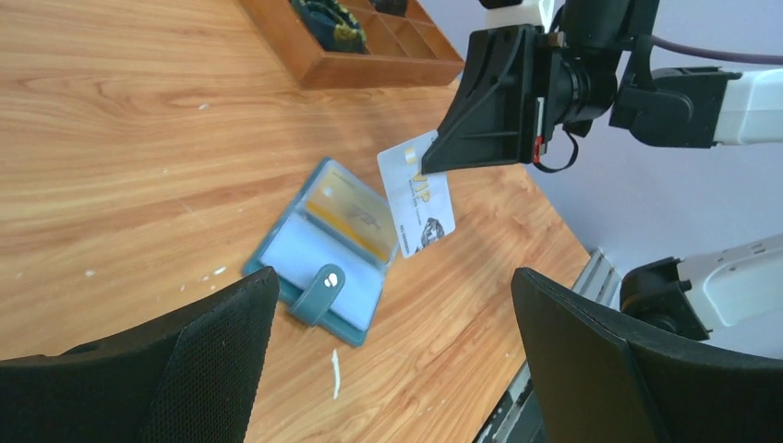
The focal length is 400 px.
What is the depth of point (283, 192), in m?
0.338
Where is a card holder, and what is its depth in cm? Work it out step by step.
Location: (330, 245)
Edge pixels: (282, 214), (381, 288)
Size in the image = √((381 − 282)² + (288 − 214)²) = 124 px
Real size ≈ 10.1 cm
Depth = focal length × real size / size in the image = 400 × 10.1 / 124 = 32.6 cm
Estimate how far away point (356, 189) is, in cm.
36.3
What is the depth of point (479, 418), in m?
0.340
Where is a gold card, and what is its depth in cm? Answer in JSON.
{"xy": [341, 202], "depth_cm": 34.6}
